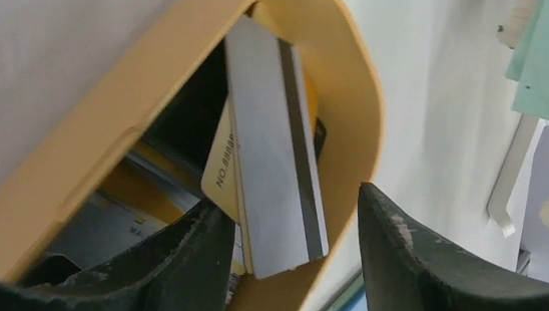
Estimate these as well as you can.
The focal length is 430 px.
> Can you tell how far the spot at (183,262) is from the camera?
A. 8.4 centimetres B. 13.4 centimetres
A
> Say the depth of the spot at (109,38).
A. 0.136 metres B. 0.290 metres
A
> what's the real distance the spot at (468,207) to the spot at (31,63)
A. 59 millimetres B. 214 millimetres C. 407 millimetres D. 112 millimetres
C
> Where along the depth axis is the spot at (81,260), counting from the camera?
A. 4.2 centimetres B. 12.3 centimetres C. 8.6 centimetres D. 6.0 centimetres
B
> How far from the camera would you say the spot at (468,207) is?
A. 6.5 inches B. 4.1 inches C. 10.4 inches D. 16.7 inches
D
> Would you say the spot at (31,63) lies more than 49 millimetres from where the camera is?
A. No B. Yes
B
